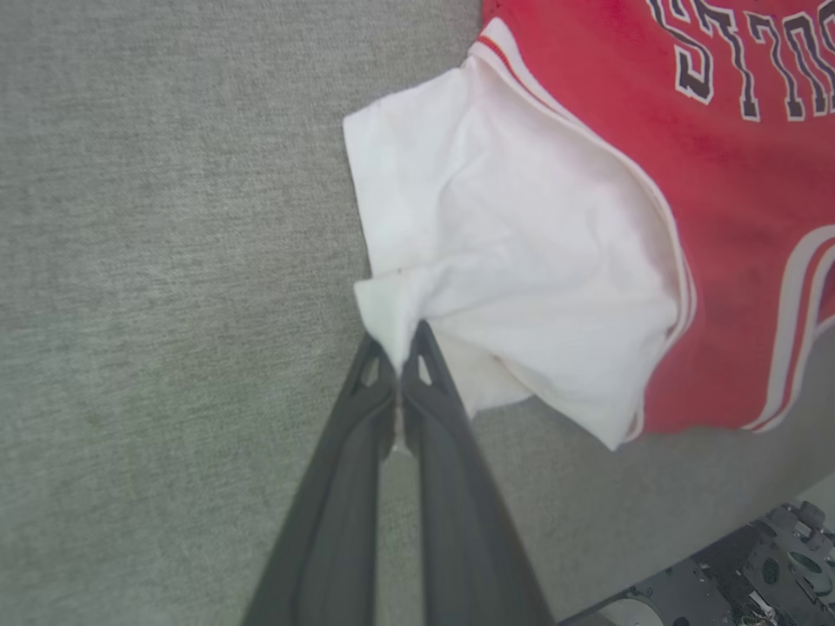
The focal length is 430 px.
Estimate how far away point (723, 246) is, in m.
0.175
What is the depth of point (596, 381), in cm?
13.9
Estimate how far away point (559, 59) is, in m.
0.162
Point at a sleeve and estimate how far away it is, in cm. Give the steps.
Pixel: (521, 227)
Edge pixels: (345, 133), (651, 374)
Size in the image = √((651 - 345)² + (374 - 133)²) = 390 px
Real size ≈ 13.2 cm
Depth = focal length · real size / size in the image = 430 · 13.2 / 390 = 14.6 cm
